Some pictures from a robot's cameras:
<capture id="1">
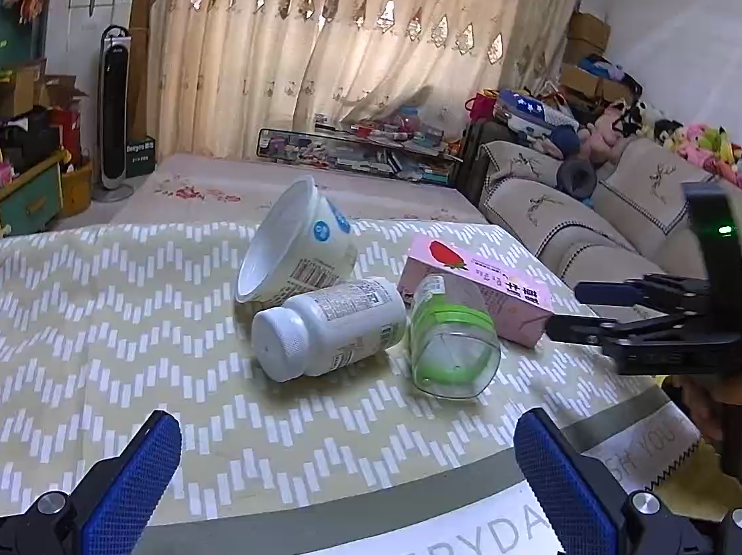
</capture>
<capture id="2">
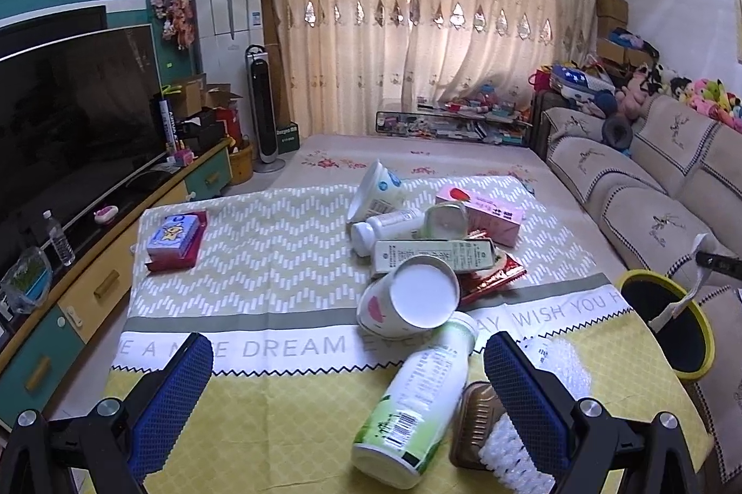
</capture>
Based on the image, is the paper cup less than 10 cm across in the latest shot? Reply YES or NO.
YES
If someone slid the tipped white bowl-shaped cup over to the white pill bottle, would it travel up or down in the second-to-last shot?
down
